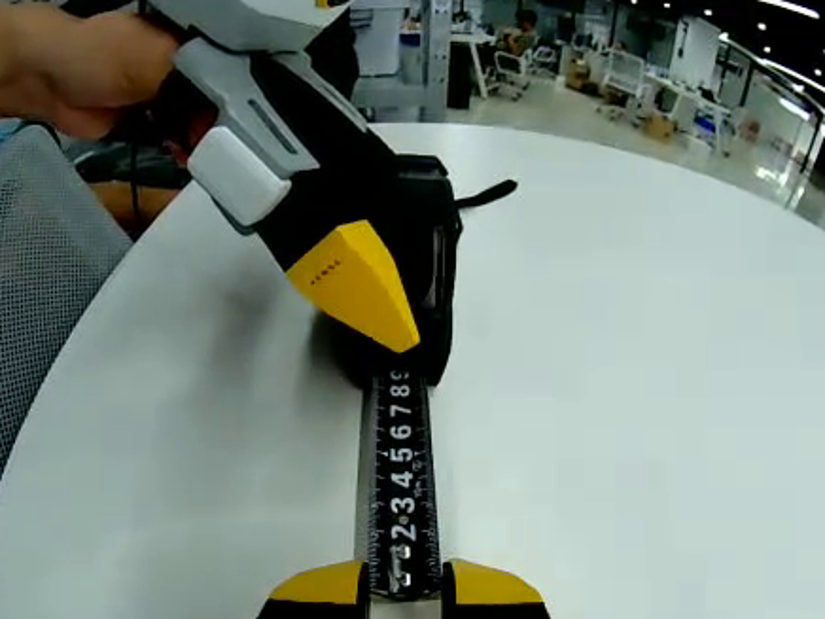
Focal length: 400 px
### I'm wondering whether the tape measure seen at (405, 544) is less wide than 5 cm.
yes

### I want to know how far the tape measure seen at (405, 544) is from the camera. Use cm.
11.4

